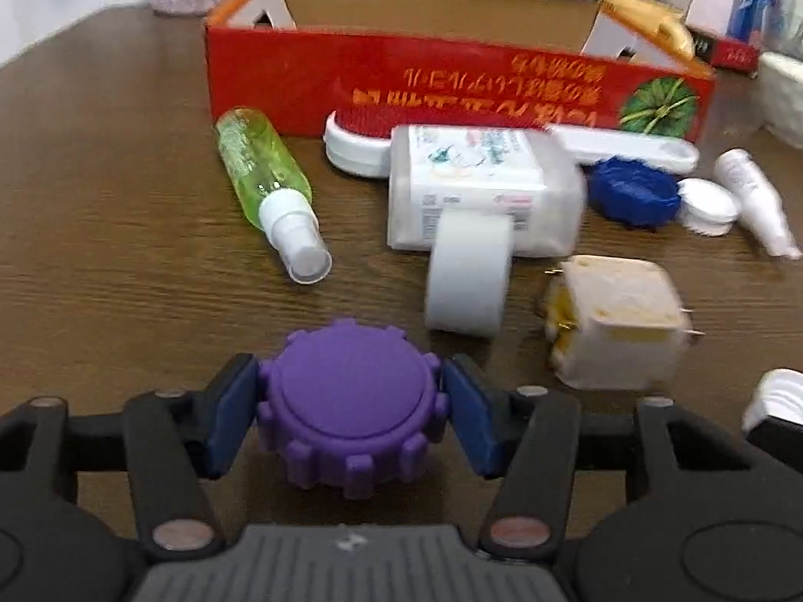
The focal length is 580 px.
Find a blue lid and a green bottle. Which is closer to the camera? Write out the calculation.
Blue lid: at (627, 190), depth ~ 27.2 cm
Green bottle: at (269, 183), depth ~ 24.7 cm
Comparison: 24.7 < 27.2
Closer to the camera: green bottle
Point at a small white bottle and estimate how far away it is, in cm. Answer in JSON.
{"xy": [764, 218], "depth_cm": 26.6}
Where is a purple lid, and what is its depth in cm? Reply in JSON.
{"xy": [354, 405], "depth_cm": 13.2}
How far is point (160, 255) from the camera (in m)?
0.242
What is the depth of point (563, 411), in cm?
9.5
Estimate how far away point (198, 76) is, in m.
0.443
